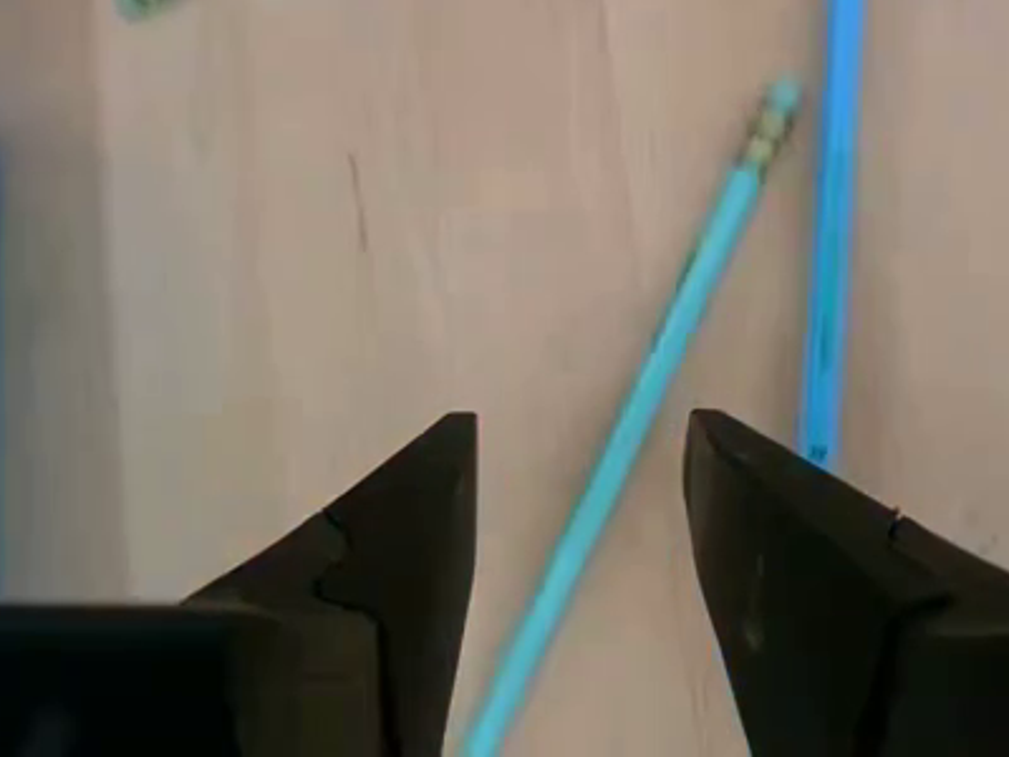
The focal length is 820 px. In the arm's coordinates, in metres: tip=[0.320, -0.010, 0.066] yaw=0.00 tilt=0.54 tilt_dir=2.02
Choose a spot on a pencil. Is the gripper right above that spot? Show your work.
Pencil: pixel (770, 134)
Going straight down, the gripper lands at: (644, 439)
Gap right in the picture ≈ 0.030 m
Gap up in the picture ≈ 0.067 m
Picture right, in the arm's axes = (cos(yaw), sin(yaw)) = (cos(0.00), sin(0.00)) = (1.000, 0.000)
Picture up, in the arm's axes = (-sin(yaw), cos(yaw)) = (0.000, 1.000)
Move = gap right × picture right + gap up × picture up = 0.030 × (1.000, 0.000) + 0.067 × (0.000, 1.000) = (0.030, 0.067) m
Target = tip + move = (0.320, -0.010) + (0.030, 0.067) = (0.350, 0.057) m
Distance to move = √(0.030² + 0.067²) = 0.073 m
Lined up (within 0.02 m)? 0.073 ≥ 0.02, so no
